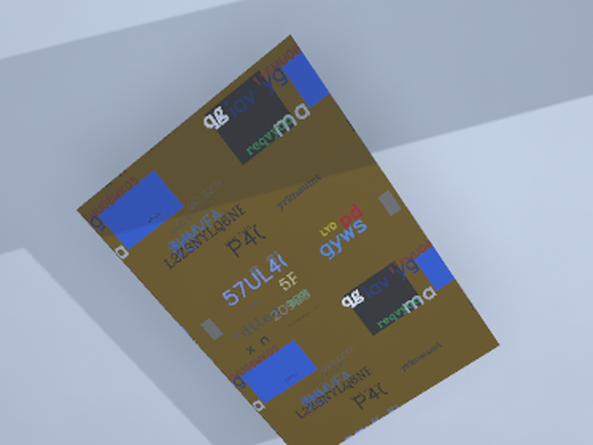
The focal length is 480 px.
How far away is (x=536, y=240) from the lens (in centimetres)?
25.8

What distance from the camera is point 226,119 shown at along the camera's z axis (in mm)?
209

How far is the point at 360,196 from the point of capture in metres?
0.218

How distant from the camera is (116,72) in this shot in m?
0.232

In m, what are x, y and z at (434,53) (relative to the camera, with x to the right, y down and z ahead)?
(0.065, -0.079, 0.235)

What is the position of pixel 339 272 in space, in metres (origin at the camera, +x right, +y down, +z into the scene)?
(0.020, 0.024, 0.226)

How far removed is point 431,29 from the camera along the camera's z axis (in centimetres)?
23.3

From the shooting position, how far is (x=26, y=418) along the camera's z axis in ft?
0.887

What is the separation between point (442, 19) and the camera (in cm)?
23.2

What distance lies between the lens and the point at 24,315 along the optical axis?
25.6cm
